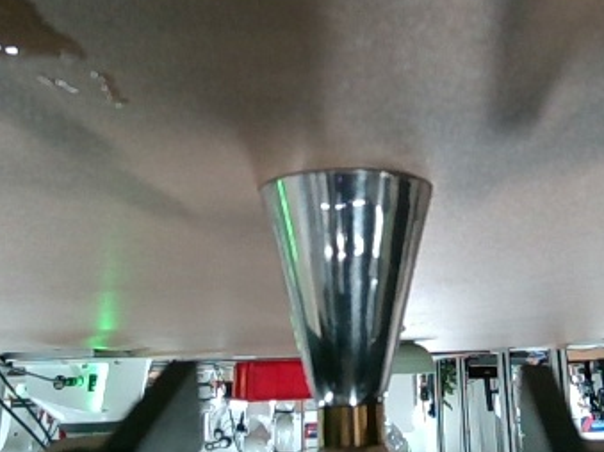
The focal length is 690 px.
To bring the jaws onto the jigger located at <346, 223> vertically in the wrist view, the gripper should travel 4.9 centimetres up.
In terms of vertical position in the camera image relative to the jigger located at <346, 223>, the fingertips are further down.
